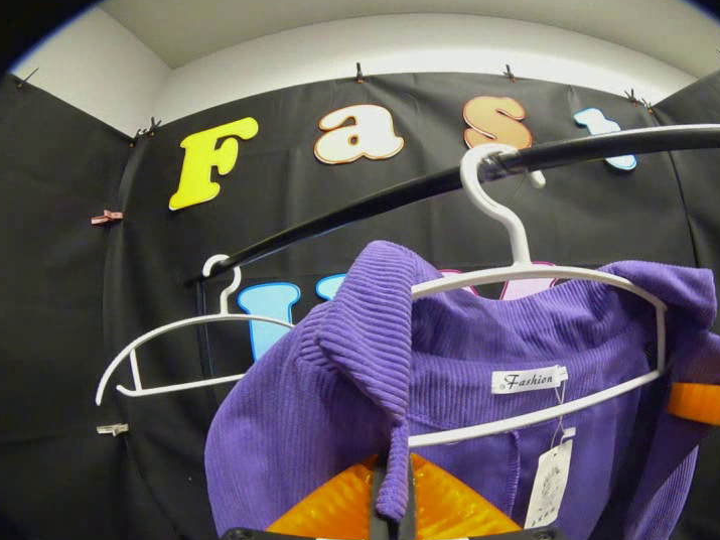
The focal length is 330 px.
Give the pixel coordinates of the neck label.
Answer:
(529,379)

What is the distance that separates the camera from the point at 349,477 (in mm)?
103

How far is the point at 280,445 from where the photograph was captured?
12.5 centimetres

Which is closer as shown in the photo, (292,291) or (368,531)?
(368,531)

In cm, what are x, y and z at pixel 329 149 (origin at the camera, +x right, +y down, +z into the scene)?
(-8.5, -36.1, 79.3)

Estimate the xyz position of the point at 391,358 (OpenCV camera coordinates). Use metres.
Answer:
(0.012, 0.038, 0.118)

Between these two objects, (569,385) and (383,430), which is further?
(569,385)

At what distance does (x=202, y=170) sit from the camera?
83.1cm

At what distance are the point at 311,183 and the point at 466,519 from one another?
0.802m

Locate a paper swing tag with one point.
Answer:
(550, 485)

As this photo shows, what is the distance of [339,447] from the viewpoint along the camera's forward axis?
0.122 metres

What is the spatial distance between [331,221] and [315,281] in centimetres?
48.8

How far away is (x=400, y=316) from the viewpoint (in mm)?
130

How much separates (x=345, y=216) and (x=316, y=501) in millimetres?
208

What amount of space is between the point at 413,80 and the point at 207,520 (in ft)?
5.410

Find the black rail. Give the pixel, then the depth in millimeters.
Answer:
(605,147), 125 millimeters

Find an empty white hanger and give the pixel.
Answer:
(172, 342)

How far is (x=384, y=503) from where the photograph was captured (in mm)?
80

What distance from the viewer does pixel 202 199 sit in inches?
31.93

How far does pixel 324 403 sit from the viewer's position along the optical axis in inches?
4.94

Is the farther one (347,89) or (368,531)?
(347,89)
